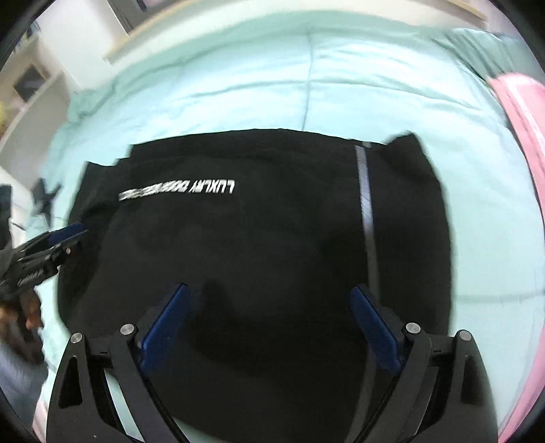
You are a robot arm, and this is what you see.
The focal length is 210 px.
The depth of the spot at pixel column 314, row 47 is 0.343 metres.
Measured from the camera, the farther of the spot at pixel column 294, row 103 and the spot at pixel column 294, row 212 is the spot at pixel column 294, row 103.
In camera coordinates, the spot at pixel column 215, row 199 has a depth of 0.168 metres.
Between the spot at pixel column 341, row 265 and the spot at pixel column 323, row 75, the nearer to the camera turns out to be the spot at pixel column 341, row 265.
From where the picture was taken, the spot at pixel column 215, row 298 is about 0.134 metres away.
